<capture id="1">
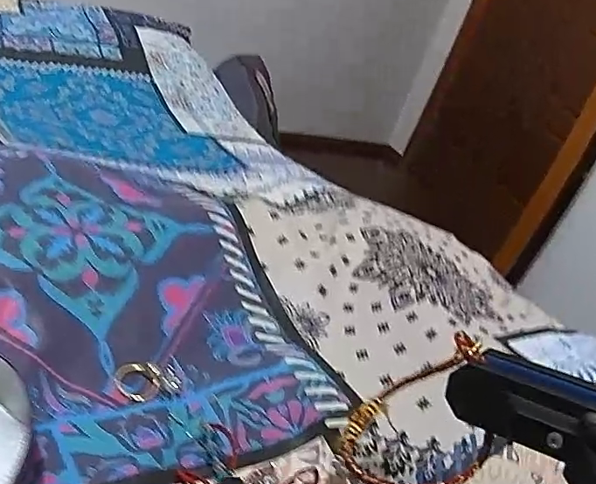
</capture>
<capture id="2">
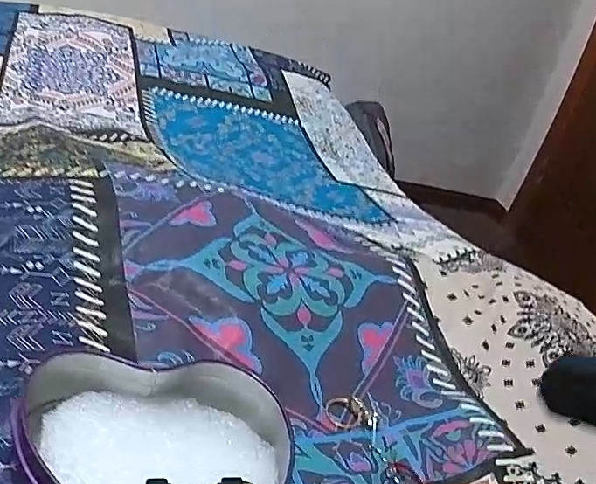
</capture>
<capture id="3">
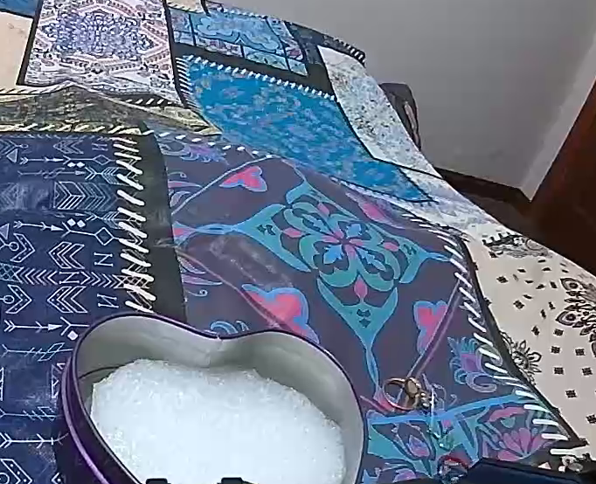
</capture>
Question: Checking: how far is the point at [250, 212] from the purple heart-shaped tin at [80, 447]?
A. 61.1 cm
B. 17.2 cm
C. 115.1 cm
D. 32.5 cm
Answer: B.

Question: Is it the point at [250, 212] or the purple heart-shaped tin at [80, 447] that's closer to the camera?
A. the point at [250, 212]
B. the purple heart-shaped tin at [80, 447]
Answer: B.

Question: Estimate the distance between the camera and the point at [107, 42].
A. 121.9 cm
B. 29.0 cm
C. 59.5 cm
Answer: C.

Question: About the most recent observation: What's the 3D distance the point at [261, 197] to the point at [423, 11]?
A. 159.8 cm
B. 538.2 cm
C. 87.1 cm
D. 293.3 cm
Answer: A.

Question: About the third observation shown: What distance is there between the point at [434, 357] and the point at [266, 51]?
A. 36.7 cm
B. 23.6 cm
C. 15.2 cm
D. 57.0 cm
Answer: D.

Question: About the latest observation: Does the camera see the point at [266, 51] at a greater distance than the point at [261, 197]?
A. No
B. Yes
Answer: B.

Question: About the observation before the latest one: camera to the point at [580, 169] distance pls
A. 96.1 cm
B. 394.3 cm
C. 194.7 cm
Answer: C.

